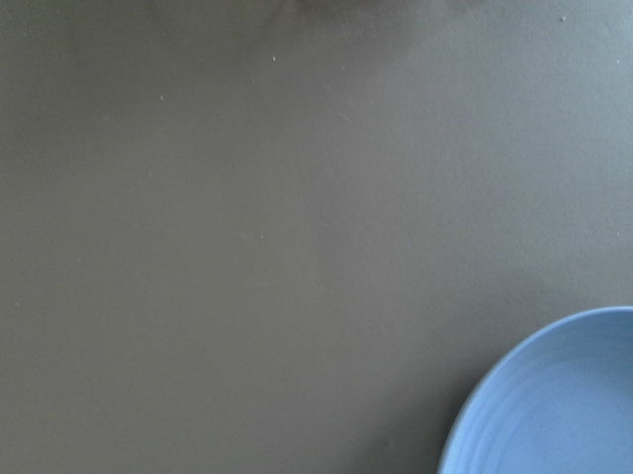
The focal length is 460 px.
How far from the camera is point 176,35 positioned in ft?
0.86

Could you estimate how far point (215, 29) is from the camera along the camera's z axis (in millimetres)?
267

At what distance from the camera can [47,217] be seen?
0.779ft

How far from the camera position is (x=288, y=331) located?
24.8 centimetres

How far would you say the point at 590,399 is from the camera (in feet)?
0.88

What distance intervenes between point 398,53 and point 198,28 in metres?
0.12

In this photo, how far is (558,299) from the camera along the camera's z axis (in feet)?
0.91

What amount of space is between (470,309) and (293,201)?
0.12 meters

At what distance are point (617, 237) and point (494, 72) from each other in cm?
13.0

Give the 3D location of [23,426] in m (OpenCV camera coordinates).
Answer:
(-0.142, 0.091, 0.222)

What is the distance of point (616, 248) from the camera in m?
0.29

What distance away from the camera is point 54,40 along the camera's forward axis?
0.825 feet

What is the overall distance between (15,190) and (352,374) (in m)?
0.20

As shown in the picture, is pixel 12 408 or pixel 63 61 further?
pixel 63 61

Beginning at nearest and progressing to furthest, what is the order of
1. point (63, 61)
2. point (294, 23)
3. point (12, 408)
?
point (12, 408), point (63, 61), point (294, 23)

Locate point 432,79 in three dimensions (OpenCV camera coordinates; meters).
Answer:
(0.071, -0.099, 0.284)

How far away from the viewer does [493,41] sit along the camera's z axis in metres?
0.29

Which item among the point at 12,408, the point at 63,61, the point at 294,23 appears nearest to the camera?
the point at 12,408

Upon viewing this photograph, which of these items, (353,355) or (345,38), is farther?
(345,38)

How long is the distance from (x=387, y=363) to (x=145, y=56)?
0.716 ft

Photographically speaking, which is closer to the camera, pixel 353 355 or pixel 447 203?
pixel 353 355

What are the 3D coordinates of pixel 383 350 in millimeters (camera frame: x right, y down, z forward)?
(37, 61, 255)

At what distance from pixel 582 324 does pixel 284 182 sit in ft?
0.59
